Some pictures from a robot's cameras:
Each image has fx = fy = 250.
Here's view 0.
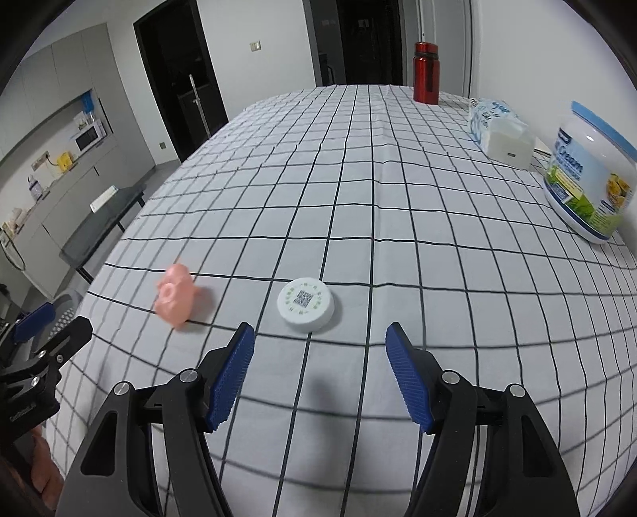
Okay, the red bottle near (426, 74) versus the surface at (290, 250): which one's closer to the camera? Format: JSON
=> {"estimate": "surface at (290, 250)"}
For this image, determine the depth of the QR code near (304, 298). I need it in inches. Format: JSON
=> {"estimate_in": 6.5}
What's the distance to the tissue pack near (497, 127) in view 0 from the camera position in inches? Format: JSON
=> {"estimate_in": 9.7}
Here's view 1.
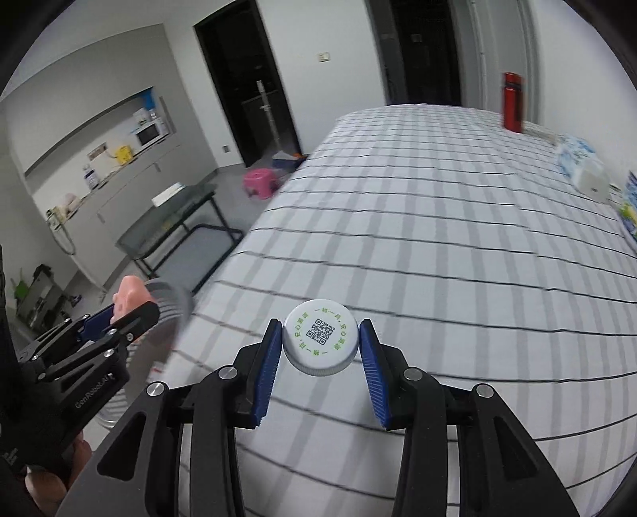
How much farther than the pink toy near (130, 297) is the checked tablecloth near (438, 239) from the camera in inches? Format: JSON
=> {"estimate_in": 4.0}
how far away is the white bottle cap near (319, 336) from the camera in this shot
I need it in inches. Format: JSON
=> {"estimate_in": 4.5}
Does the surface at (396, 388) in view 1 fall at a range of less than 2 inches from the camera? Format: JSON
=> {"estimate": false}
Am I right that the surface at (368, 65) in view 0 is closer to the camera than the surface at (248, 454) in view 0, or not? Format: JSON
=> {"estimate": false}
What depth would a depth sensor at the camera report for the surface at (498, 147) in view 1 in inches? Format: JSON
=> {"estimate_in": 14.7}
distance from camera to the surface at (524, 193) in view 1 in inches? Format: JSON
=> {"estimate_in": 10.1}
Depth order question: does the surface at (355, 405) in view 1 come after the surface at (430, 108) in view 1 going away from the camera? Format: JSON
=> {"estimate": false}
